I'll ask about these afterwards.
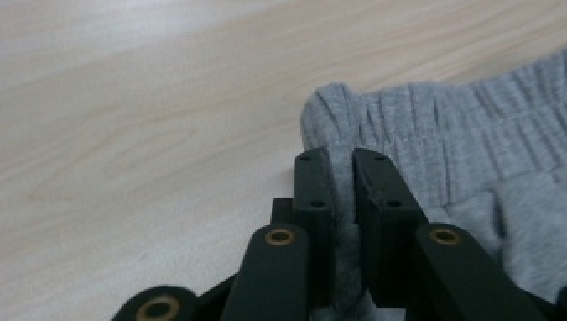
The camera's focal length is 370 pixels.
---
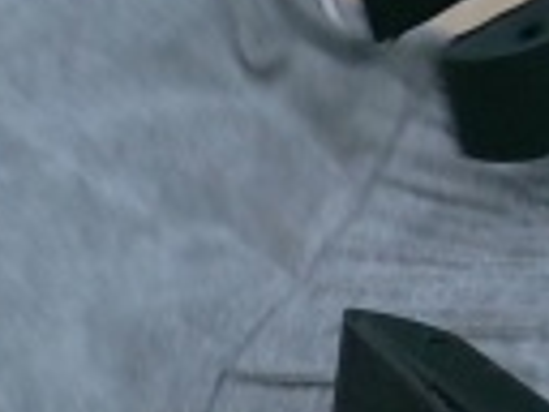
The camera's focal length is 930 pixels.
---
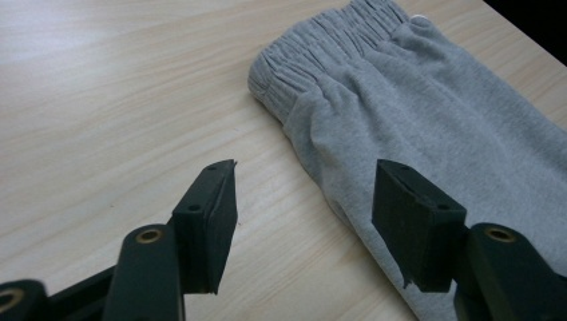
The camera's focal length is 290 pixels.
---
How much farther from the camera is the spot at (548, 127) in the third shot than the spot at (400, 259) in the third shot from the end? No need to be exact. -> 16 cm.
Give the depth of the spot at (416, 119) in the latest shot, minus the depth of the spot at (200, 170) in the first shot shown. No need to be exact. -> 7 cm.
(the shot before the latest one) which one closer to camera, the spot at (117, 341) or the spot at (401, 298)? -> The spot at (117, 341).
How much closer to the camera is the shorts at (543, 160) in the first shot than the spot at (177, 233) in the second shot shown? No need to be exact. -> 5 cm.
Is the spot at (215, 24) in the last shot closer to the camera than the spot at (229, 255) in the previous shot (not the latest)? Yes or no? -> No.
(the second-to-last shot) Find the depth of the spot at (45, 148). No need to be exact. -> About 18 cm.
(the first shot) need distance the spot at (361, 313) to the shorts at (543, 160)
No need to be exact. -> About 10 cm.
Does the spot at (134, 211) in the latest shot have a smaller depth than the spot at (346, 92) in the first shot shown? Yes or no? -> No.
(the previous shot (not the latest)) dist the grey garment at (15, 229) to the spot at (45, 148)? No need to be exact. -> About 2 cm.
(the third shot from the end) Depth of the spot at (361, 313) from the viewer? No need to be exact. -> About 9 cm.
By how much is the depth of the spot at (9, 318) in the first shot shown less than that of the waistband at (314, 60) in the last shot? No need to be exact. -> 8 cm.
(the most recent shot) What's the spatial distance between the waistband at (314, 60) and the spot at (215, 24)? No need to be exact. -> About 10 cm.
